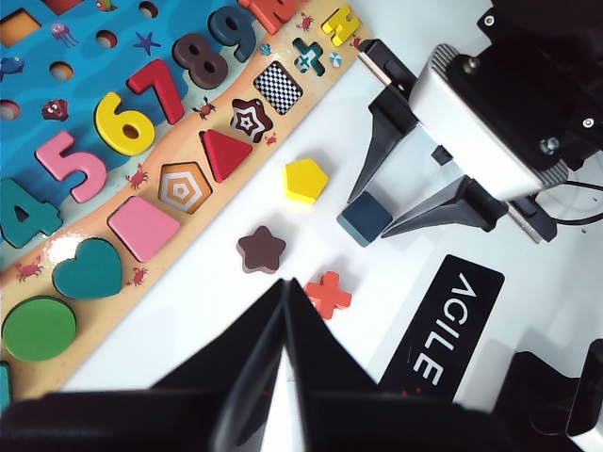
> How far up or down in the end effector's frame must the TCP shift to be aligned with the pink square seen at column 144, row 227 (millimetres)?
It's 39 mm down.
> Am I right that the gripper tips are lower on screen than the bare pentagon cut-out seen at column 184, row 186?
Yes.
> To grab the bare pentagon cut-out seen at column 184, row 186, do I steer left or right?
Left, I think.
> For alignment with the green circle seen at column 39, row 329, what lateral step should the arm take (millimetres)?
Best guess: 143 mm left.
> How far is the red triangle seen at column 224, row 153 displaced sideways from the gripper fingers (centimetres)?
That's 6 cm left.
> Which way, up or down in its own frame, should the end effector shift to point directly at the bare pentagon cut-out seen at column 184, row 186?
The gripper should go down.
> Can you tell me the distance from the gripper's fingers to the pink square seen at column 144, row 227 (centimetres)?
That's about 16 cm.
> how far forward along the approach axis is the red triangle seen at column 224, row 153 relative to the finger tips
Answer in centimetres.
Approx. 17 cm.
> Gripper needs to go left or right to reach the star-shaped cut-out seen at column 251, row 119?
Left, as far as I can tell.
